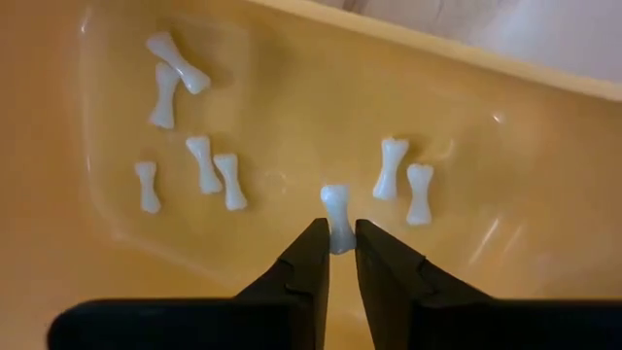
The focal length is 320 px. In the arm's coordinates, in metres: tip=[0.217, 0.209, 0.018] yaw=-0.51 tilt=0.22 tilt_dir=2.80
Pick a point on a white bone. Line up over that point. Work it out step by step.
White bone: pixel (337, 233)
Where the gripper would land: (350, 204)
Offset right in the picture ≈ -0.001 m
Offset up in the picture ≈ 0.004 m
Picture right, in the arm's axes = (cos(yaw), sin(yaw)) = (cos(-0.51), sin(-0.51)) = (0.873, -0.488)
Picture up, in the arm's axes = (-sin(yaw), cos(yaw)) = (0.488, 0.873)
Move = offset right * picture right + offset up * picture up = -0.001 * (0.873, -0.488) + 0.004 * (0.488, 0.873) = (0.001, 0.004) m
New position = tip + move = (0.217, 0.209) + (0.001, 0.004) = (0.218, 0.213) m
Distance to move = sqrt(0.001^2 + 0.004^2) = 0.004 m
Already lined up (within 0.02 m)? 0.004 < 0.02, so yes
